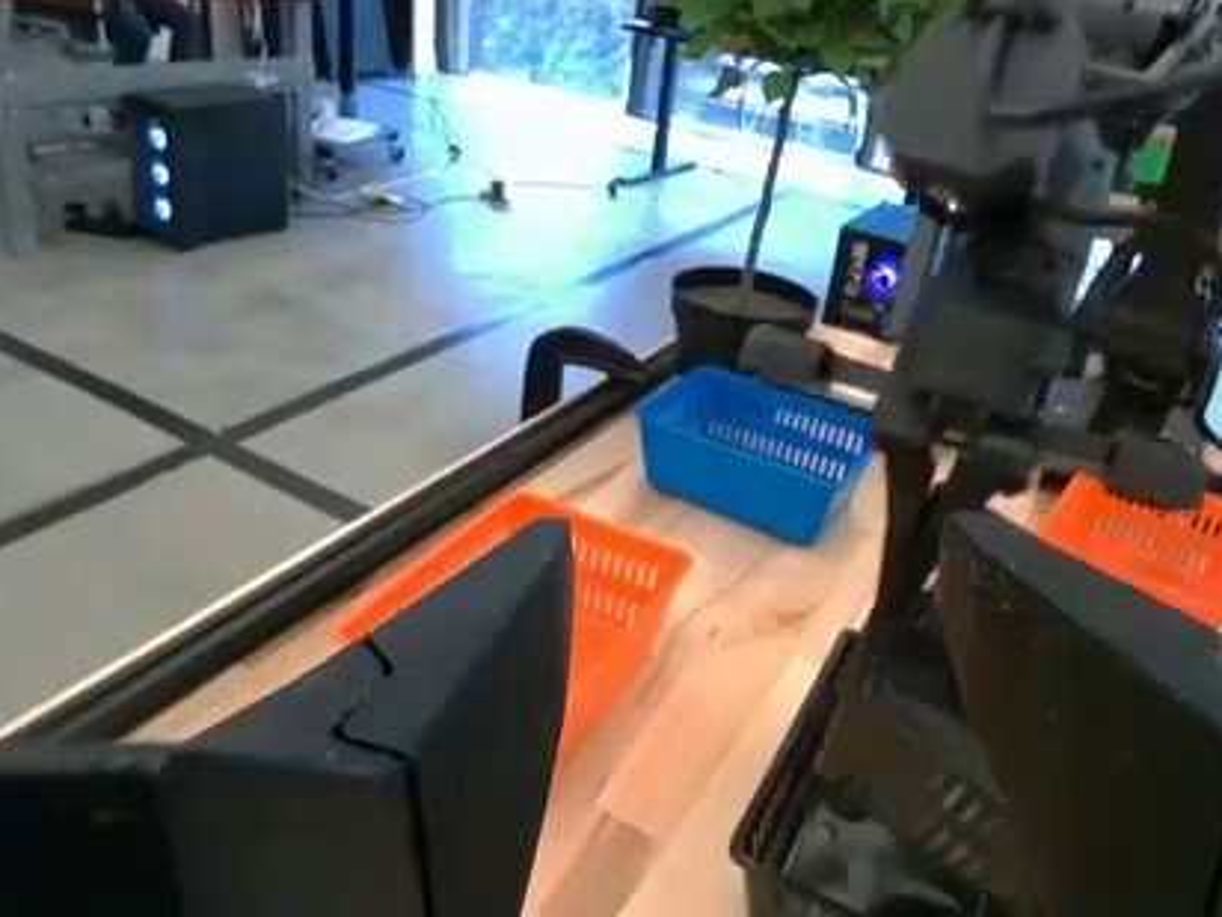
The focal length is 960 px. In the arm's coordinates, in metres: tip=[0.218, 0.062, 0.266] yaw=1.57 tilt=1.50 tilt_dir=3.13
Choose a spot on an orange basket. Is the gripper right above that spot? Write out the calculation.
Orange basket: pixel (630, 577)
Going straight down, the gripper lands: below the image
Offset right in the image ≈ 0.007 m
Offset up in the image ≈ 0.345 m
Image right, in the arm's axes = (cos(yaw), sin(yaw)) = (cos(1.57), sin(1.57)) = (0.001, 1.000)
Image up, in the arm's axes = (-sin(yaw), cos(yaw)) = (-1.000, 0.001)
Move = offset right * image right + offset up * image up = 0.007 * (0.001, 1.000) + 0.345 * (-1.000, 0.001) = (-0.345, 0.007) m
Target = tip + move = (0.218, 0.062) + (-0.345, 0.007) = (-0.127, 0.069) m
Distance to move = sqrt((-0.345)^2 + 0.007^2) = 0.345 m
Lined up (within 0.02 m)? 0.345 >= 0.02, so no
